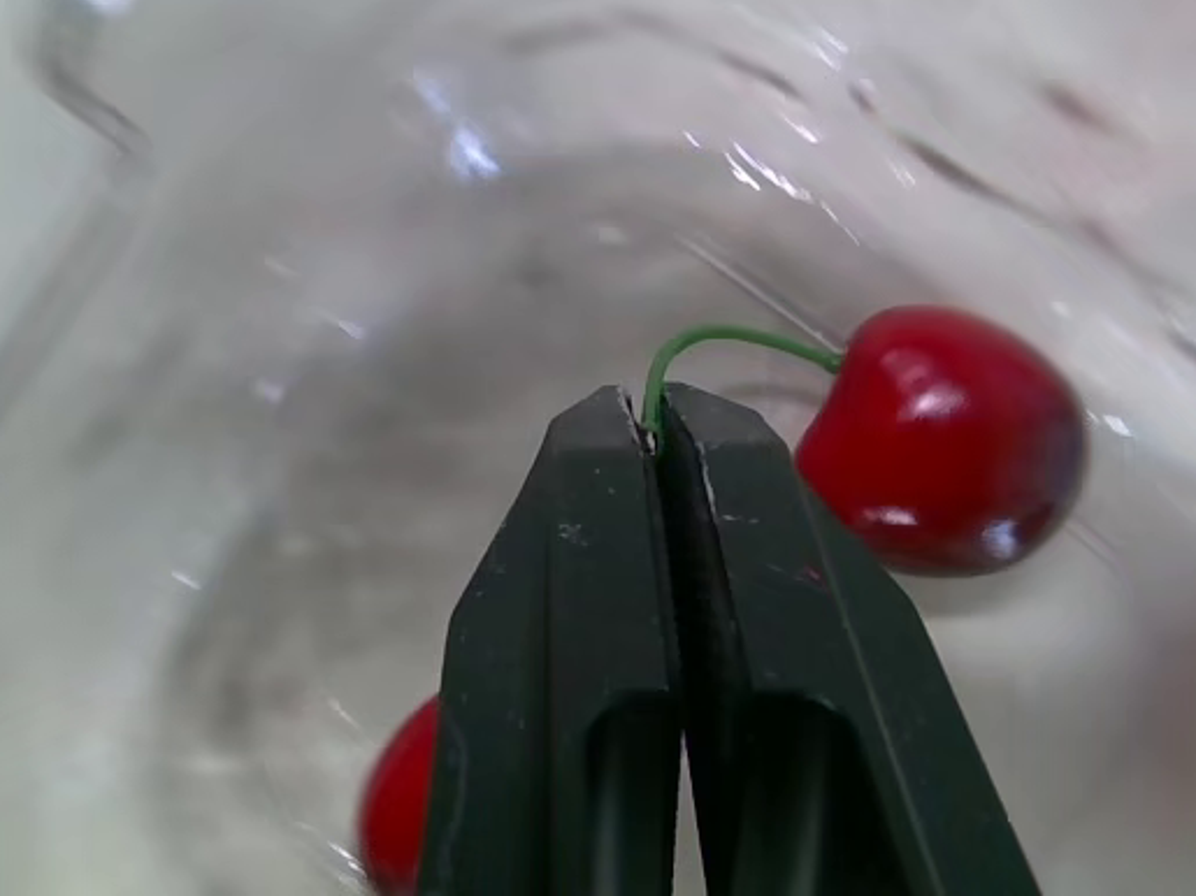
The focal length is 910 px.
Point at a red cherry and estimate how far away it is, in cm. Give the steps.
Location: (946, 444)
Edges: (832, 389), (1068, 509)
Size in the image = sqrt((1068 - 832)**2 + (509 - 389)**2) = 265 px
True size ~ 3.1 cm
Distance = focal length * true size / size in the image = 910 * 3.1 / 265 = 10.6 cm
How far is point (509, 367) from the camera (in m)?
0.142
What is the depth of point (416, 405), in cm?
14.2
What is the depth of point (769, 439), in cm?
8.1
